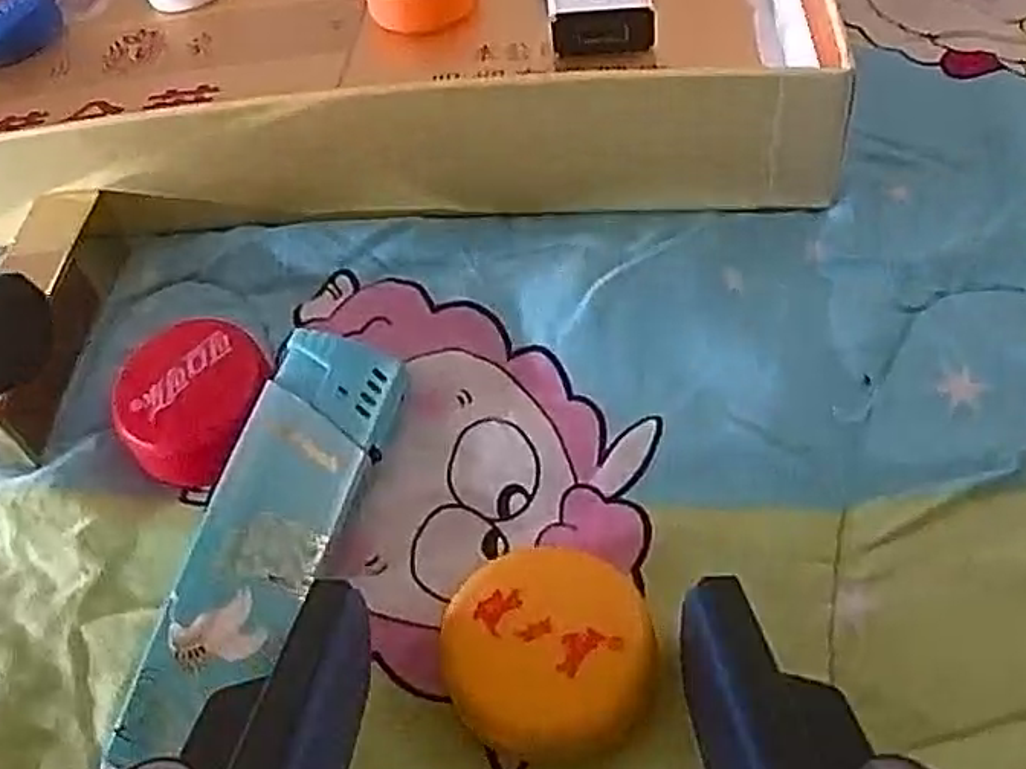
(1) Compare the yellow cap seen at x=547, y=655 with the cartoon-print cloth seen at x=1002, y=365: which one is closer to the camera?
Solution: Of the yellow cap seen at x=547, y=655 and the cartoon-print cloth seen at x=1002, y=365, the camera is closer to the yellow cap.
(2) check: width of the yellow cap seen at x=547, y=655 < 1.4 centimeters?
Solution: Nope.
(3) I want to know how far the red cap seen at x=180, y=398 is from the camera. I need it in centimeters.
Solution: The estimated depth of the red cap seen at x=180, y=398 from the camera is 15.3 centimeters.
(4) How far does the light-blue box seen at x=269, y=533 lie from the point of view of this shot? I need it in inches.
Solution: Along the camera's viewing axis, the light-blue box seen at x=269, y=533 is 5.4 inches out.
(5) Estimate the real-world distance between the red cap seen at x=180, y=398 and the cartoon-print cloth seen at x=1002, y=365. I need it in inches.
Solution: In the real scene, the red cap seen at x=180, y=398 and the cartoon-print cloth seen at x=1002, y=365 are separated by 5.7 inches, point to point.
